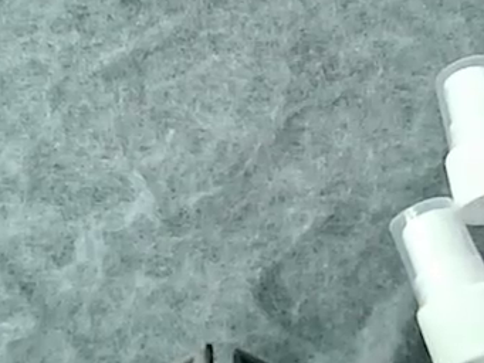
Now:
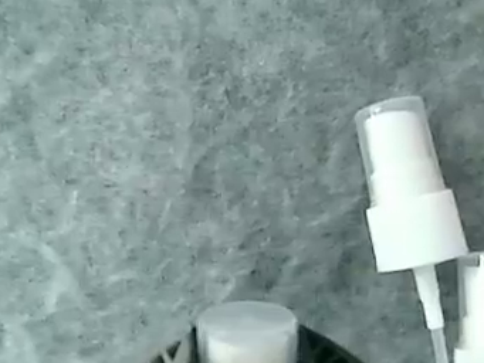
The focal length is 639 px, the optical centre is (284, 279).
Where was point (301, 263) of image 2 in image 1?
[380, 210]
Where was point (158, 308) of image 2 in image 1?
[232, 241]
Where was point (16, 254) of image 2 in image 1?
[103, 179]
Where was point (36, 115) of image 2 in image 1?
[150, 71]
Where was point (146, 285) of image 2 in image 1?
[224, 219]
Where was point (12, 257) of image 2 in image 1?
[99, 182]
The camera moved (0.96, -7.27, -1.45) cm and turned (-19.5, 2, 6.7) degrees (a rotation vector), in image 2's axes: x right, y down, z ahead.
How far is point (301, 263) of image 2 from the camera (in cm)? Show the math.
Same point in image 1: (380, 210)
Lens distortion: small
Without the rotation = (380, 210) rotated by (19.5, -2, -6.7) degrees = (343, -38)
Parallax in y = -38 - 263 = -301 px
Pixels from centre = -38 - 279 = -317 px
Depth = (focal length · move down - pixels from centre · move ahead) / parallax = (639 · (-7.27) - (-317) · (-1.45)) / (-301) = (-4645.53 - 459.65) / (-301) = -5105.18 / (-301) = 17.0 cm
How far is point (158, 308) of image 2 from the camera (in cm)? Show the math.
Same point in image 1: (232, 241)
Lens distortion: small
Without the rotation = (232, 241) rotated by (19.5, -2, -6.7) degrees = (186, 18)
Parallax in y = 18 - 308 = -290 px
Pixels from centre = 18 - 279 = -261 px
Depth = (focal length · move down - pixels from centre · move ahead) / parallax = (639 · (-7.27) - (-261) · (-1.45)) / (-290) = (-4645.53 - 378.45) / (-290) = -5023.98 / (-290) = 17.3 cm
